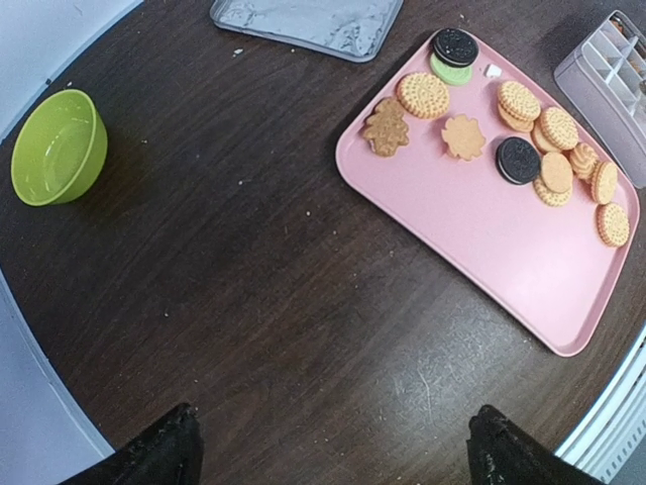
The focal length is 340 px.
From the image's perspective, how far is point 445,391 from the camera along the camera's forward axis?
26.7cm

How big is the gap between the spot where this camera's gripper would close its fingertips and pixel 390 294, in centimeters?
18.7

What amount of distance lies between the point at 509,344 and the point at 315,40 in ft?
1.121

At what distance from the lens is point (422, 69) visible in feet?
0.952

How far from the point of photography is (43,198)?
9.39 inches

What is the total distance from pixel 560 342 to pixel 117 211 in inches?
17.35

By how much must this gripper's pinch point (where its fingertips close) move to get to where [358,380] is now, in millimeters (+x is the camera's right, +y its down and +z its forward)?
(21, 52, 173)

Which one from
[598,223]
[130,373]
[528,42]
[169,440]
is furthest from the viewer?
[528,42]

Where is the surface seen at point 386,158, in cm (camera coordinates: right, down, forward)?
(4.6, -8.1, 28.0)

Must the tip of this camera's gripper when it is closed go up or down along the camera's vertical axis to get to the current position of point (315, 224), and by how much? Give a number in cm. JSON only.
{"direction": "up", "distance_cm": 7.6}

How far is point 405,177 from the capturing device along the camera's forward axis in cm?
27.9

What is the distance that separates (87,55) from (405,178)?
39.8 cm

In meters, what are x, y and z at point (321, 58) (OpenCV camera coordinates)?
(-0.010, -0.188, 0.292)

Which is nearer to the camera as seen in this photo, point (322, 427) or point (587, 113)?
point (322, 427)

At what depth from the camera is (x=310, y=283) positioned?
0.893 ft

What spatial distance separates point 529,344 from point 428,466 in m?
0.146

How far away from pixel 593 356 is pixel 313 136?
1.177ft

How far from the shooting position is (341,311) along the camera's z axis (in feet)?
0.889

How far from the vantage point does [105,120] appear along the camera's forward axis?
28.0cm

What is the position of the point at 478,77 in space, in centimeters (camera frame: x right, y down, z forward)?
(15.0, -17.8, 29.2)

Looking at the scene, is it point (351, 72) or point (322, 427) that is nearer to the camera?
point (322, 427)

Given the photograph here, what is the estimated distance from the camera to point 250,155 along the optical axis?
0.281 metres

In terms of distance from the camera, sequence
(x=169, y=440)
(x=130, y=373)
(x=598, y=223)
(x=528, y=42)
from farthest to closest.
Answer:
(x=528, y=42), (x=598, y=223), (x=130, y=373), (x=169, y=440)

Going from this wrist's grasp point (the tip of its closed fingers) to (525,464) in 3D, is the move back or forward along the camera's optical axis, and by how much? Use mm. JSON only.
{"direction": "back", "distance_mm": 34}

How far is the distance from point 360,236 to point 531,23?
0.357 meters

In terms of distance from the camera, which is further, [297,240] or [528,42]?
[528,42]

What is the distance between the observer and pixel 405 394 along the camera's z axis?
266mm
